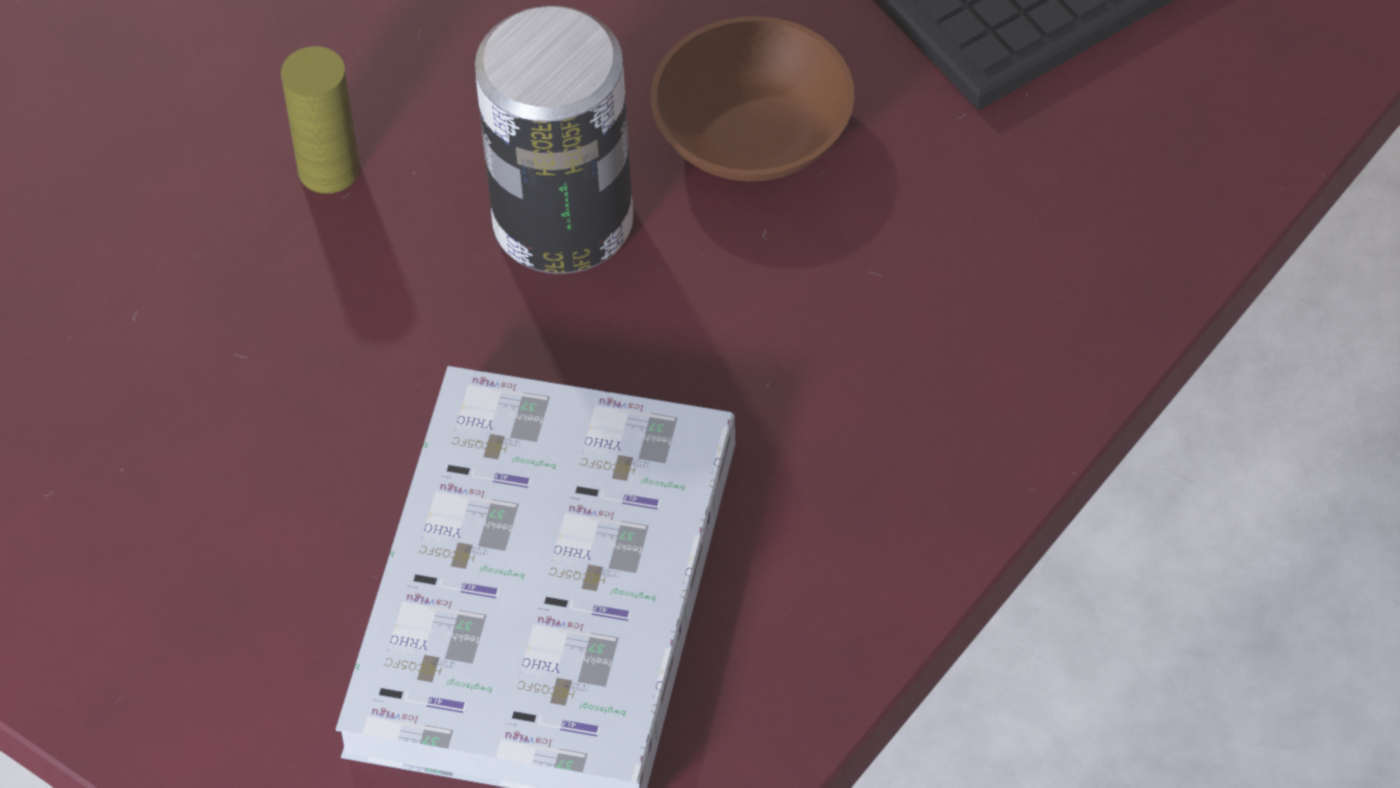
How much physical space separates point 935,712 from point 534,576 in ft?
2.909

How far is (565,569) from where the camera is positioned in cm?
180.8

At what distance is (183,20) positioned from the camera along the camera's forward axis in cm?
202.6

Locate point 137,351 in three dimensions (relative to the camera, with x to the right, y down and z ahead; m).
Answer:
(-0.260, -0.020, 1.912)

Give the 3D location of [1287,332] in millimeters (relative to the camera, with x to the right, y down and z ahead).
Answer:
(400, -42, 2819)

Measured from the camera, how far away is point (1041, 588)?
2.707m

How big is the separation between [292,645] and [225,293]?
197 millimetres

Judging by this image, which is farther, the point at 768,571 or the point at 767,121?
the point at 767,121

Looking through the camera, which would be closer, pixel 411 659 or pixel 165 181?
pixel 411 659

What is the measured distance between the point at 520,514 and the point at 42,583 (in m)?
0.216

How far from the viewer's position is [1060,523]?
1.864 metres

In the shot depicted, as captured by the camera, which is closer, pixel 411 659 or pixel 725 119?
pixel 411 659

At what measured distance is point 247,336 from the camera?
191.5cm

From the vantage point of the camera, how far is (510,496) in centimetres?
183.1

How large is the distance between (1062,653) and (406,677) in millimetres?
970

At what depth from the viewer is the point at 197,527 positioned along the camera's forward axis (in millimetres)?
1855

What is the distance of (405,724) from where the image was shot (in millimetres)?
1765
